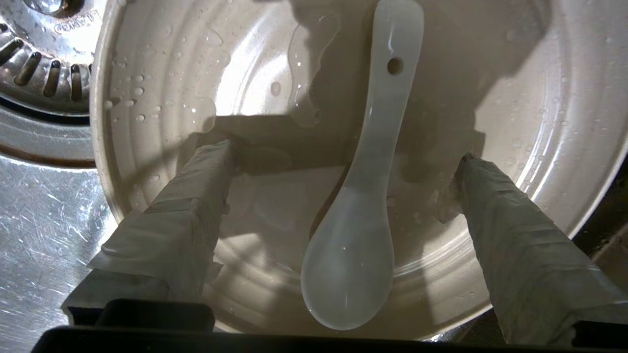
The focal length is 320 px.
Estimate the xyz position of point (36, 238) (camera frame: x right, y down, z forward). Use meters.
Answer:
(-0.125, 0.027, 0.140)

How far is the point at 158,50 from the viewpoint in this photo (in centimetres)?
10.6

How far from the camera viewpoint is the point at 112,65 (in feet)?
0.328

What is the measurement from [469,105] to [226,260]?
127 millimetres

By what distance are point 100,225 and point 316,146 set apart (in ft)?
0.347

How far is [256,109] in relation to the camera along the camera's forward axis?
0.408 ft

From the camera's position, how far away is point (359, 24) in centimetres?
11.7

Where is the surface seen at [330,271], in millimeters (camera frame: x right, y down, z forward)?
(7, 41, 136)

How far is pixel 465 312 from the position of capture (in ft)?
0.504

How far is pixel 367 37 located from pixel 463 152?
0.067 metres

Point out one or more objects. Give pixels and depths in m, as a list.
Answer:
- white soup spoon (365, 196): 0.130 m
- wet cream-white plate (161, 98): 0.113 m
- drain strainer (39, 63): 0.119 m

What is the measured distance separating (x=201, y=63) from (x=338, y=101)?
0.053 metres

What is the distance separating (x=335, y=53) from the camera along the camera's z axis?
12.0 centimetres

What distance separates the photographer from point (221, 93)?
0.396ft

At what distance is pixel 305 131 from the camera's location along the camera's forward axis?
0.129 m
